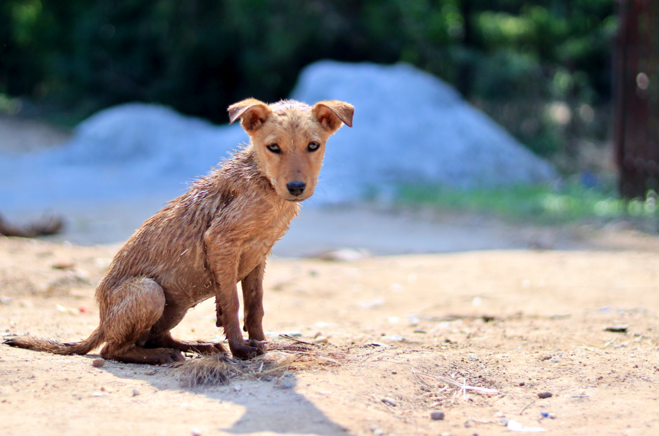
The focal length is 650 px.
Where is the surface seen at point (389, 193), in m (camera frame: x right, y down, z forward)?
(1.06, -0.44, 11.52)

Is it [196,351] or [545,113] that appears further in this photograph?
[545,113]

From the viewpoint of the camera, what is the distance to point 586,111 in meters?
16.7

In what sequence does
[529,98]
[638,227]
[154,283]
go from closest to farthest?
[154,283], [638,227], [529,98]

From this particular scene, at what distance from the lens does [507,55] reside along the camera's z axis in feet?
51.7

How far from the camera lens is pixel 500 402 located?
11.1 ft

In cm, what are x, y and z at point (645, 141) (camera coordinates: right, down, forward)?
(493, -120, 1014)

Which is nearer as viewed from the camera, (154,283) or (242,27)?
(154,283)

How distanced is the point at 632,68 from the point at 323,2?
7.73 metres

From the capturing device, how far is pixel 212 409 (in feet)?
9.89

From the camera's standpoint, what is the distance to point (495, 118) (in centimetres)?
1614

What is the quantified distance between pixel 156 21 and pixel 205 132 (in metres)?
4.61

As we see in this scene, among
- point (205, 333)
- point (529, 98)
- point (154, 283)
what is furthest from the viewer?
point (529, 98)

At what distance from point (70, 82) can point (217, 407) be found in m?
18.7

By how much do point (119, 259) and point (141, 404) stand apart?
3.72 ft

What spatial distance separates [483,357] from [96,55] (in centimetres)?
1732

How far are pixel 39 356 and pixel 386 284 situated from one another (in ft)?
11.4

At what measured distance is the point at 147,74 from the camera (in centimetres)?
1868

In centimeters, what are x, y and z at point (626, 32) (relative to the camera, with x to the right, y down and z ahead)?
(468, -294, 1027)

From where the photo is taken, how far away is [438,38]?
16072mm

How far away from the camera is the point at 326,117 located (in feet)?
12.4

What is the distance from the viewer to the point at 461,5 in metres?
17.6

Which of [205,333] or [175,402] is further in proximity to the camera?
[205,333]
